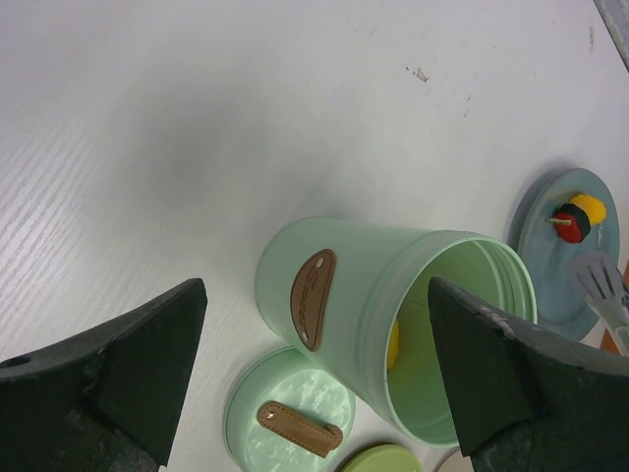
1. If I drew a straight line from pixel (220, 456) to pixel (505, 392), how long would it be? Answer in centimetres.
approx 26.9cm
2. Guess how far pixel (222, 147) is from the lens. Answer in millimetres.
267mm or so.
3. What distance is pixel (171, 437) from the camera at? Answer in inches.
Pixel (171, 437) sits about 4.6in away.
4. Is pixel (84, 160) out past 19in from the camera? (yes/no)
No
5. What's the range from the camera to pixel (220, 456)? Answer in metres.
Depth: 0.288m.
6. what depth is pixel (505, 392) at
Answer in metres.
The camera is 0.086m from pixel (505, 392).
